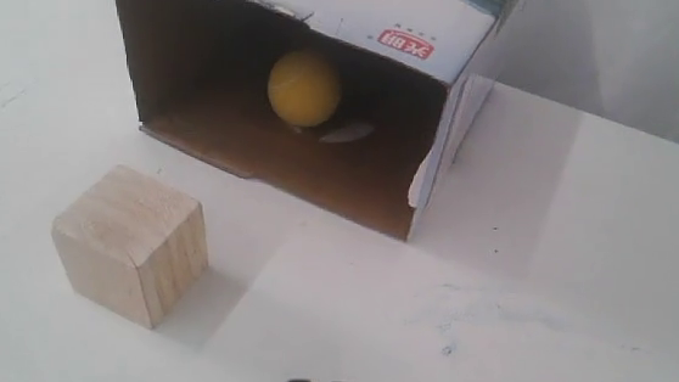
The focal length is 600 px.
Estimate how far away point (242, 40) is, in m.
0.552
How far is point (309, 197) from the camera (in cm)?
45.5
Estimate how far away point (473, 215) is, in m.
0.459
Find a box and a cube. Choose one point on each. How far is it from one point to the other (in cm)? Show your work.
Box: pixel (416, 61), depth ≈ 34.3 cm
Cube: pixel (130, 243), depth ≈ 33.3 cm
Difference in the image plane ≈ 19.1 cm
Depth difference = 34.3 - 33.3 = 1.0 cm
Total distance = √(difference in the image plane² + depth difference²) = √(19.1² + 1.0²) = 19.1 cm
